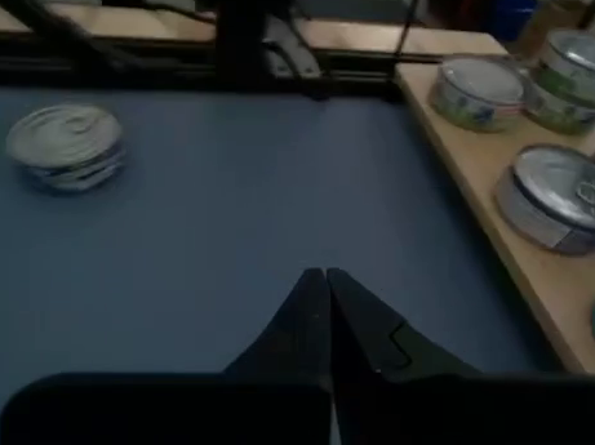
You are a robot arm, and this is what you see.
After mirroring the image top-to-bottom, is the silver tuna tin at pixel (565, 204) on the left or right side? right
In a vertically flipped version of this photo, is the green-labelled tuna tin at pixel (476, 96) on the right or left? right
